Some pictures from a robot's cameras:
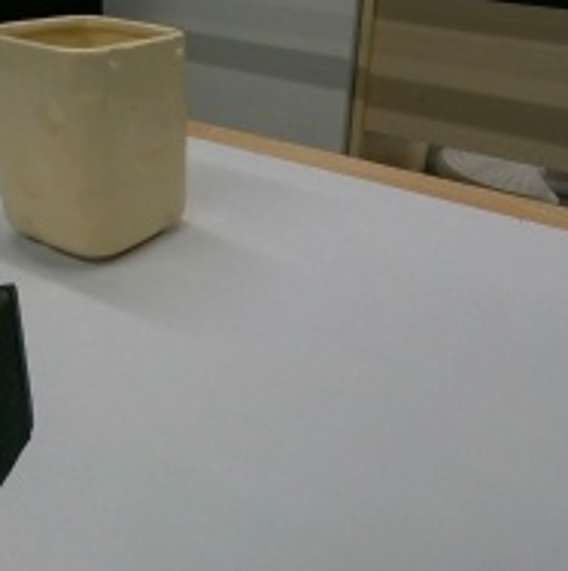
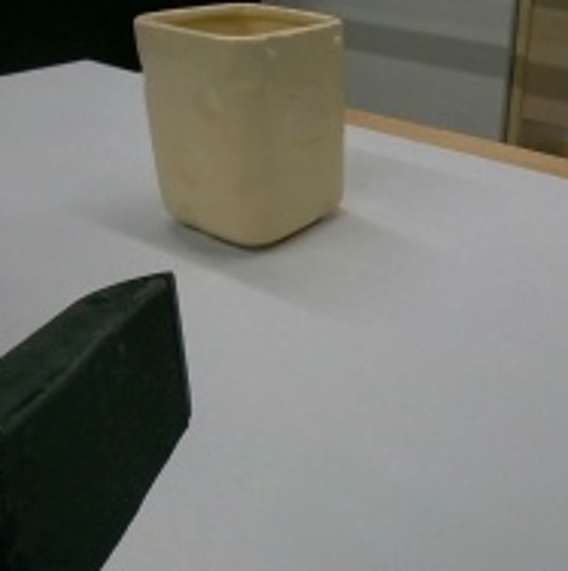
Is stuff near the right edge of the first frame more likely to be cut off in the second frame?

yes

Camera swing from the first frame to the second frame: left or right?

left

